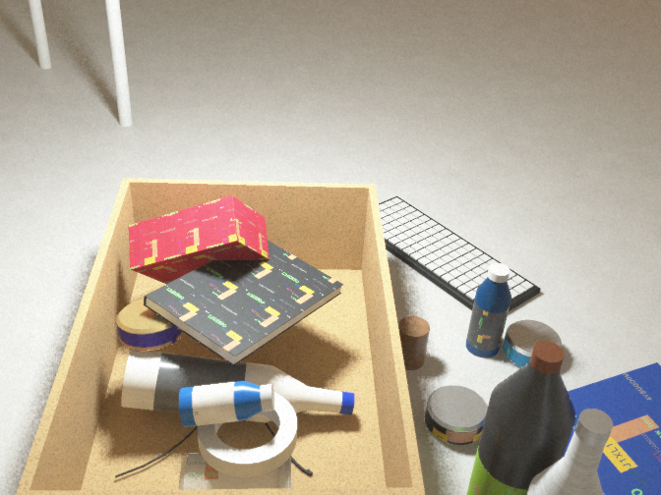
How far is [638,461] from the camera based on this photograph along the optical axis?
0.98 meters

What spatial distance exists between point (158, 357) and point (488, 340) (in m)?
0.49

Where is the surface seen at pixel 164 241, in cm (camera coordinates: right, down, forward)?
(-23.2, -0.9, 110.5)

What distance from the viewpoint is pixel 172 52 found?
2.09 m

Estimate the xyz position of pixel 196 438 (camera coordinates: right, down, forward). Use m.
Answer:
(-0.177, 0.253, 1.042)

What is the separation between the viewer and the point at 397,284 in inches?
52.51

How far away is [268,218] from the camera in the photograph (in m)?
1.29

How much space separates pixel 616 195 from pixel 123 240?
100.0cm

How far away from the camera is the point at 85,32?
2164 millimetres

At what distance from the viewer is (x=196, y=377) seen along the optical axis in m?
1.01

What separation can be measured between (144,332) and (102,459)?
171 millimetres

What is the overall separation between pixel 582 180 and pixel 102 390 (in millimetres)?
1079

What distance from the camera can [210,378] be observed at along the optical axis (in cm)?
101.0

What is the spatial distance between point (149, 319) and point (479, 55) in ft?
4.86

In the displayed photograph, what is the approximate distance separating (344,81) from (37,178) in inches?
31.94

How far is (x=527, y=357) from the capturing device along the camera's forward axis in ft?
3.81

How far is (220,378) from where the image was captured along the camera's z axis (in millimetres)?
1013

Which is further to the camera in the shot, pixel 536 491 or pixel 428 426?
pixel 428 426

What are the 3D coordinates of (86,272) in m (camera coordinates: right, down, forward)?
(-0.407, 0.042, 1.318)
